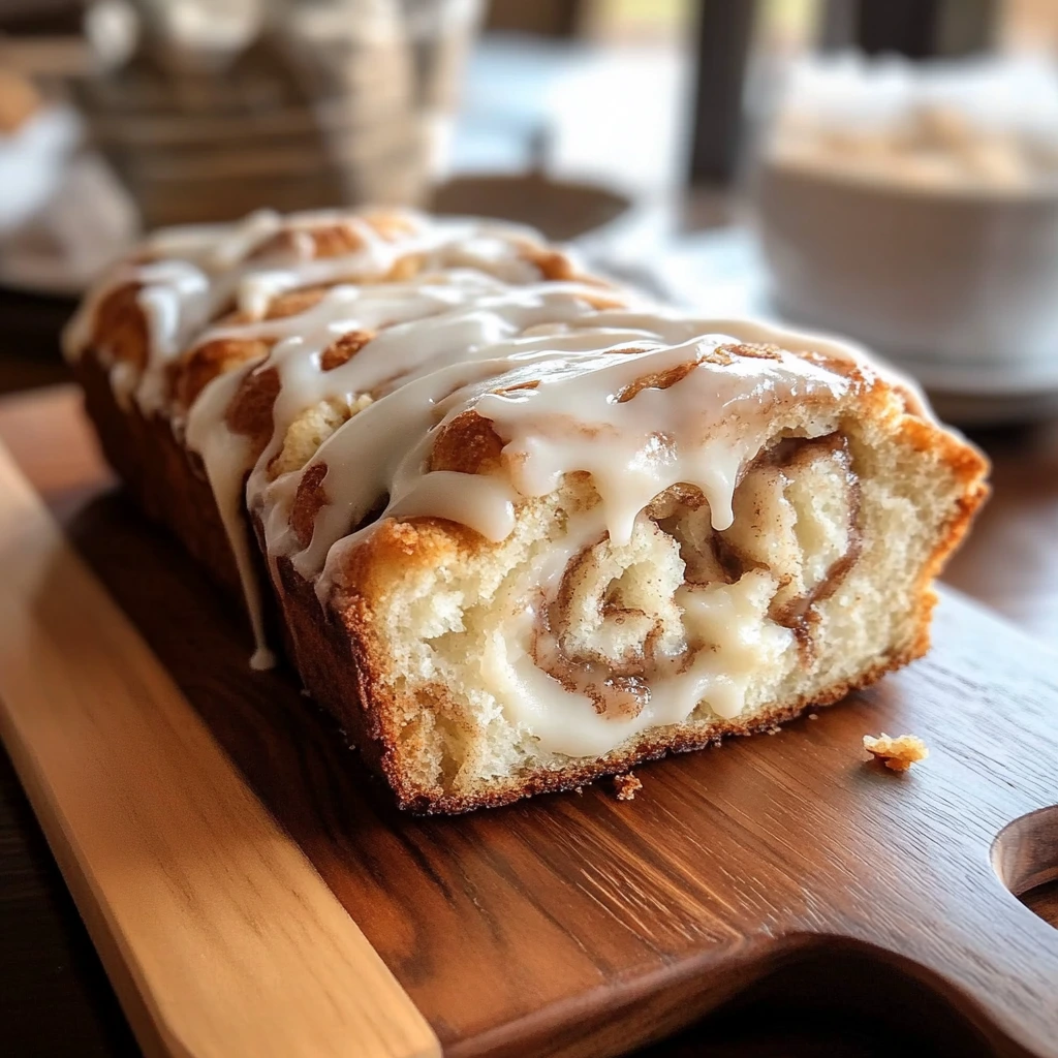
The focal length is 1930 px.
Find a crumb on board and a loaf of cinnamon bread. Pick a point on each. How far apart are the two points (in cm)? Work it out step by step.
Crumb on board: pixel (896, 750), depth: about 35.1 cm
Loaf of cinnamon bread: pixel (518, 491), depth: about 33.0 cm
Gap in the image plane: about 8.3 cm
Depth gap = 35.1 - 33.0 = 2.1 cm
Straight-line distance = sqrt(gap in the image plane^2 + depth gap^2) = sqrt(8.3^2 + 2.1^2) = 8.6 cm
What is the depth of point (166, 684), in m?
0.378
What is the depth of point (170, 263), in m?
0.465
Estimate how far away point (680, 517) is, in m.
0.350
